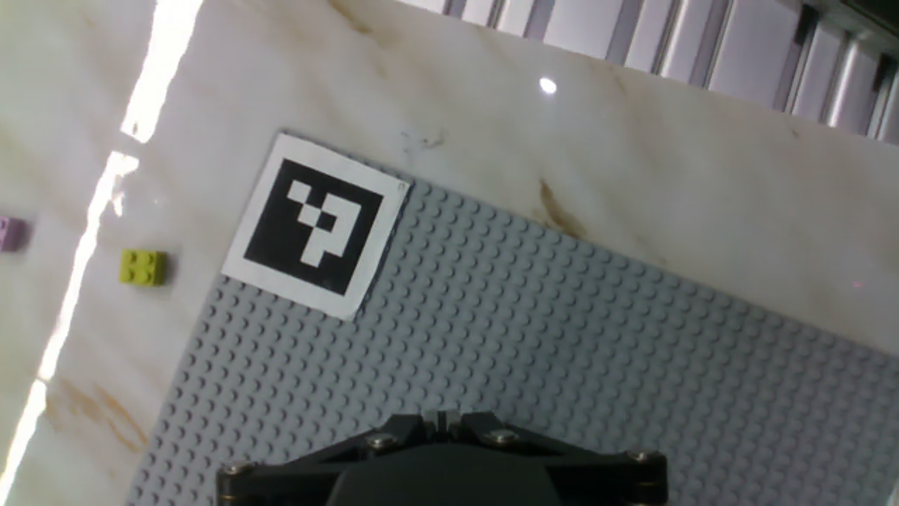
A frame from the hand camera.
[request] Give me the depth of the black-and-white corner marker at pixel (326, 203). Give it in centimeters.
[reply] 29.3
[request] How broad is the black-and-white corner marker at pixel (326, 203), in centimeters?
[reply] 6.6
